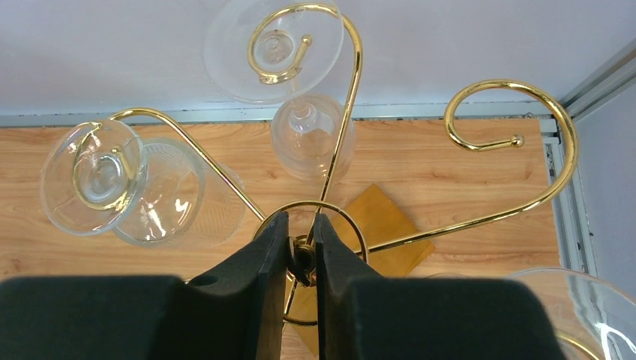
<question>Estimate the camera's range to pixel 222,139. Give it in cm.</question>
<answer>52.8</answer>
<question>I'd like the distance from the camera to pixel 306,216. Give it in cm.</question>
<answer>47.6</answer>
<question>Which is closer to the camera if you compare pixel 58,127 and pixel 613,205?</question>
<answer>pixel 613,205</answer>
